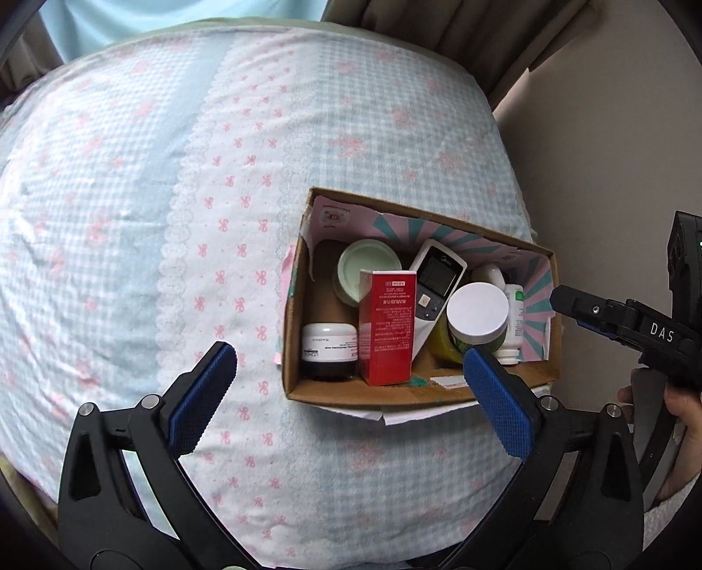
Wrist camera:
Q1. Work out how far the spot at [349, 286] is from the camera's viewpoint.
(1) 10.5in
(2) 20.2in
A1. (1) 10.5in

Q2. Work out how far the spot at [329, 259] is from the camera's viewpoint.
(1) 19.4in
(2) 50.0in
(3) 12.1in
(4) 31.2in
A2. (3) 12.1in

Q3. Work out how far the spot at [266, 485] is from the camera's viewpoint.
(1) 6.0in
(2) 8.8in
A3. (2) 8.8in

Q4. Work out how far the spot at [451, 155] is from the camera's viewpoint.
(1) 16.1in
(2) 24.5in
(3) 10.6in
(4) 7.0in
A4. (1) 16.1in

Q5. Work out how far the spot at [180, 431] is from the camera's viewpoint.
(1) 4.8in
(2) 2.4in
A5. (2) 2.4in

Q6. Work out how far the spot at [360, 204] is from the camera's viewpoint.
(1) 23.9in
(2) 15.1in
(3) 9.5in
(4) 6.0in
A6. (3) 9.5in

